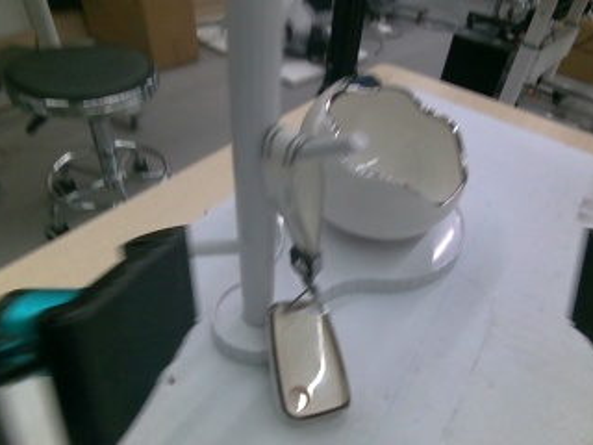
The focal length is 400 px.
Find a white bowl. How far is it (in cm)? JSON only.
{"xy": [382, 180], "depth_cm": 25.4}
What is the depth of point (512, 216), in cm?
39.9
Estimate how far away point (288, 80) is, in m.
2.064
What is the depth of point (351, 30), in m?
1.302
